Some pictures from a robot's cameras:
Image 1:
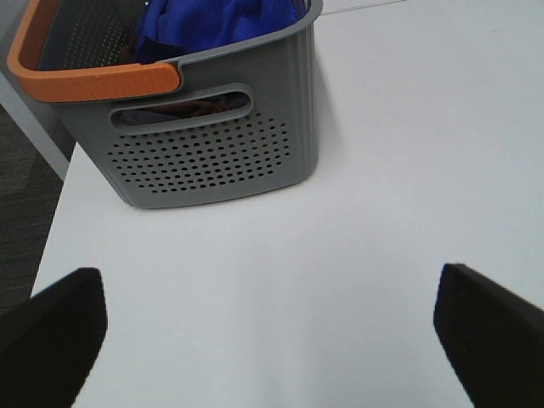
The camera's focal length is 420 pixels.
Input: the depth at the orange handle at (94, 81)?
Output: 0.315 metres
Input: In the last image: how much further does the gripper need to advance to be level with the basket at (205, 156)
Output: 0.285 metres
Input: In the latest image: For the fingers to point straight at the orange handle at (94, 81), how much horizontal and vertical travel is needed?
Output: Left 0.128 metres / up 0.033 metres
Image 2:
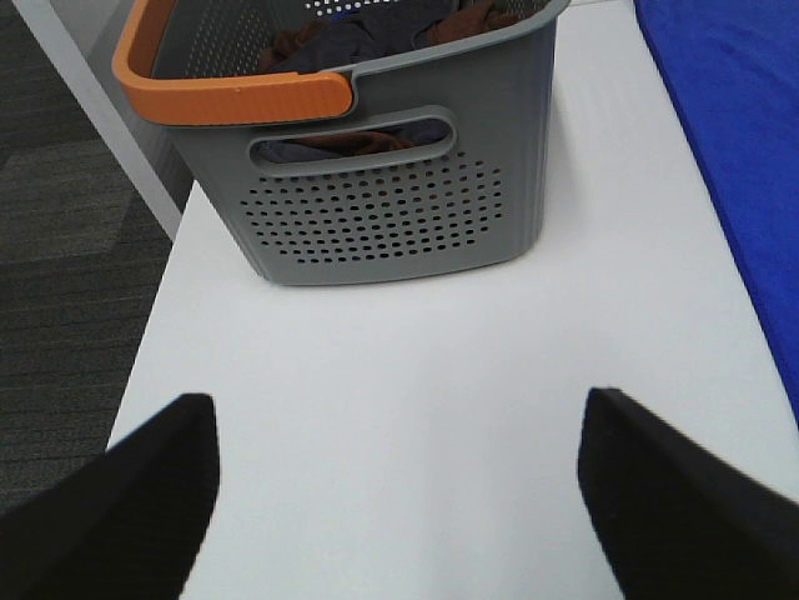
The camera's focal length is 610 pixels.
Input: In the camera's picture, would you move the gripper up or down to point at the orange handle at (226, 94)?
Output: Up
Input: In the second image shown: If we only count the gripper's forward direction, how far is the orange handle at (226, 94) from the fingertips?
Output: 0.233 metres
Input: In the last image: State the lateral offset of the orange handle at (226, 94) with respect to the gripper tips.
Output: Left 0.085 metres
